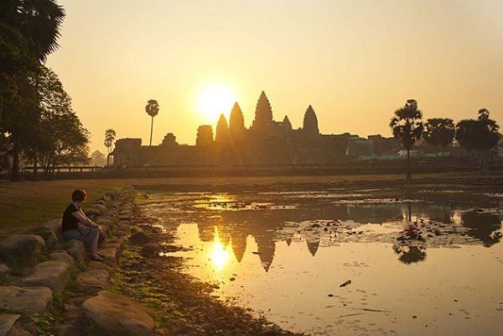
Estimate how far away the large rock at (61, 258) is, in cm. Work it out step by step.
Edges: (49, 254), (74, 263)
True span: about 40.0 cm
Span in pixels = sqrt((74 - 49)^2 + (263 - 254)^2) = 27 px
Focal length: about 510 px
Depth = focal length * true span / span in pixels = 510 * 40.0 / 27 = 755.6 cm
